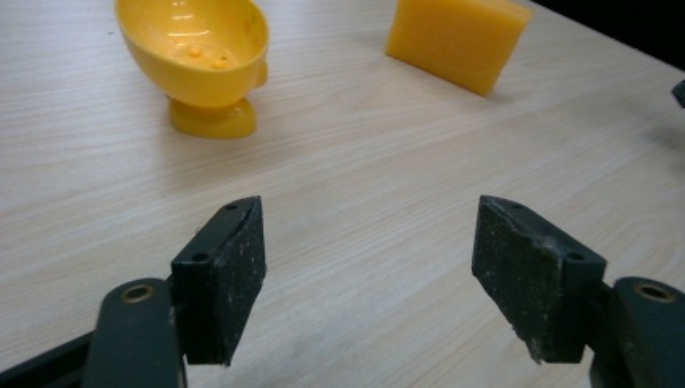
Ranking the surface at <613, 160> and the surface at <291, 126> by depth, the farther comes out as the surface at <613, 160>.
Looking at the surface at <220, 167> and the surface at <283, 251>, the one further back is the surface at <220, 167>.
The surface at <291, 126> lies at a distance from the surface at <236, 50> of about 5.5 cm.
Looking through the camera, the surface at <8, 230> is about 14.6 cm away.
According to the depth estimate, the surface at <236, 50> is 20.7 cm from the camera.
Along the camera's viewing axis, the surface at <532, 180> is 24.0 cm out.
